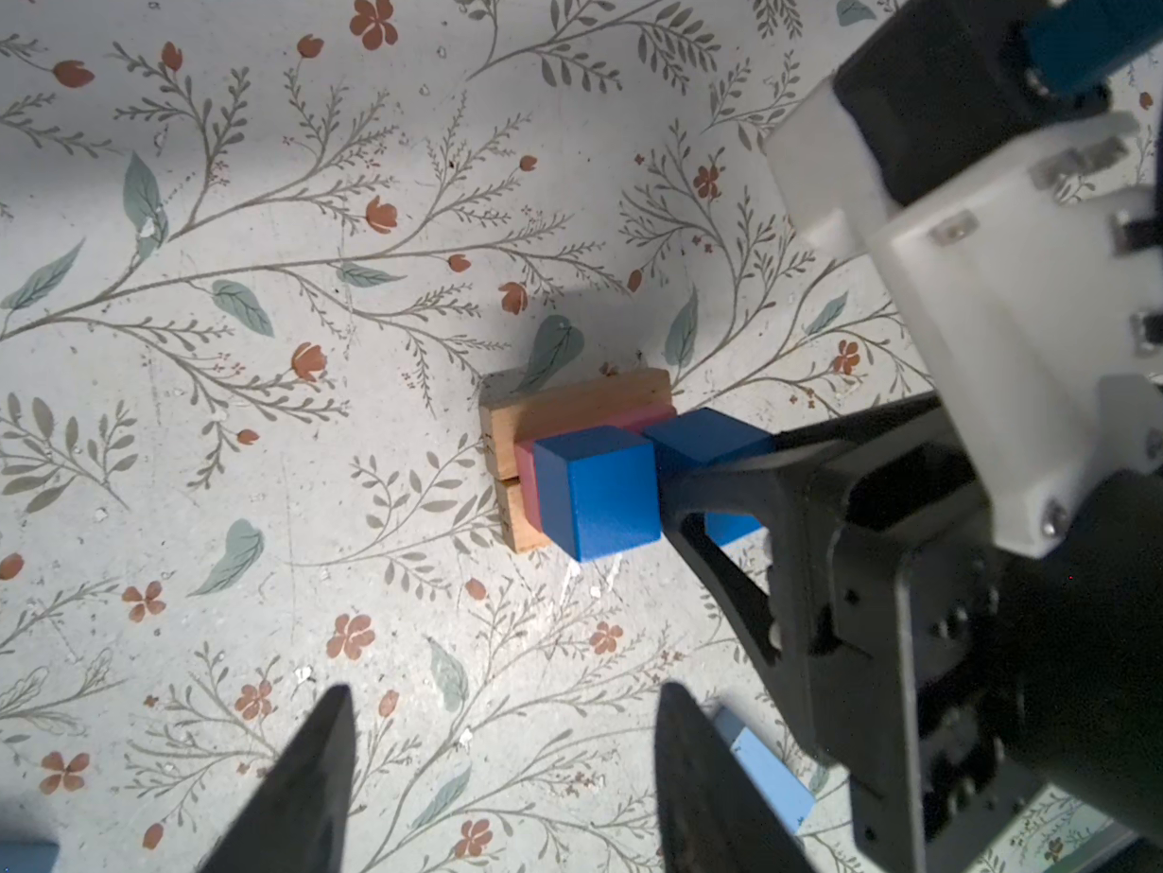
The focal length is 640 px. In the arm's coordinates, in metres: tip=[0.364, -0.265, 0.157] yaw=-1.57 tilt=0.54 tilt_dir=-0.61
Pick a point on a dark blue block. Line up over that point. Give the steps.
Dark blue block: pixel (593, 465)
Spot straight below the gripper: (366, 496)
Offset right in the image ≈ 0.058 m
Offset up in the image ≈ 0.018 m
Image right, in the arm's axes = (cos(yaw), sin(yaw)) = (cos(-1.57), sin(-1.57)) = (0.001, -1.000)
Image up, in the arm's axes = (-sin(yaw), cos(yaw)) = (1.000, 0.001)
Move = offset right × image right + offset up × image up = 0.058 × (0.001, -1.000) + 0.018 × (1.000, 0.001) = (0.018, -0.058) m
New position = tip + move = (0.364, -0.265) + (0.018, -0.058) = (0.382, -0.323) m
Distance to move = √(0.018² + (-0.058)²) = 0.061 m
Already lined up (within 0.02 m)? 0.061 ≥ 0.02, so no
